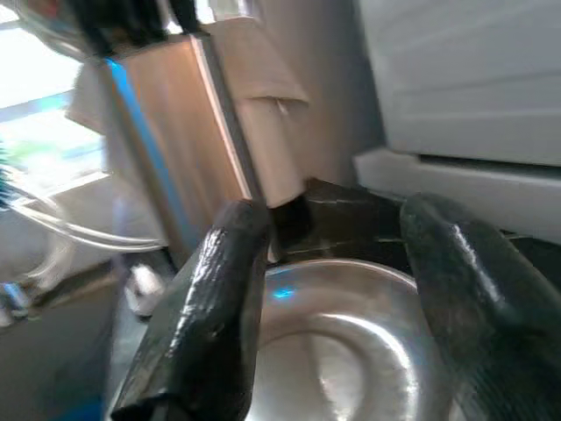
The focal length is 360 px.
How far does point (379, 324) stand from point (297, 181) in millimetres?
324

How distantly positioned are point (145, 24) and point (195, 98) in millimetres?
71

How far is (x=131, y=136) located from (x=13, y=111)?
32.8cm

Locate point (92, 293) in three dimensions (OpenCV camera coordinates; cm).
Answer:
(-25.2, 11.9, 47.5)

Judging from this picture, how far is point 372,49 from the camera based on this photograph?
43.3 cm

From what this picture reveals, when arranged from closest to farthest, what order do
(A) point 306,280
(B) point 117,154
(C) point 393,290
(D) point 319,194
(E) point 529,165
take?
(C) point 393,290 → (A) point 306,280 → (E) point 529,165 → (B) point 117,154 → (D) point 319,194

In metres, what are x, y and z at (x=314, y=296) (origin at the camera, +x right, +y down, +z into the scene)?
(0.027, 0.067, 0.260)

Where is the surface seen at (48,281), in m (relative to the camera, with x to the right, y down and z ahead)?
(-0.316, 0.105, 0.481)

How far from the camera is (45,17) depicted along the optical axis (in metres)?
0.37

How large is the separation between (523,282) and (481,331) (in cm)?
1.1

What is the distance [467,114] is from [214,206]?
10.56 inches

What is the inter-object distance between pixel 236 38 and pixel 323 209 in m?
0.23

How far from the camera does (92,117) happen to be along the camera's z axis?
0.38m

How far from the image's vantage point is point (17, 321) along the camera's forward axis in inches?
17.87

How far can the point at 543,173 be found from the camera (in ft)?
1.01

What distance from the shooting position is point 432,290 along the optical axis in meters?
0.08

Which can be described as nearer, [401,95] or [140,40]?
[140,40]

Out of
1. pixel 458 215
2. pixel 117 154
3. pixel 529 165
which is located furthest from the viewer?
pixel 117 154

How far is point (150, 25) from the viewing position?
0.29m

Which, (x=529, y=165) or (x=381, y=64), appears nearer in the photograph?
(x=529, y=165)

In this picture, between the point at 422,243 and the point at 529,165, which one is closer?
the point at 422,243

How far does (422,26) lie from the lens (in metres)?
0.36

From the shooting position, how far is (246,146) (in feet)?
1.11
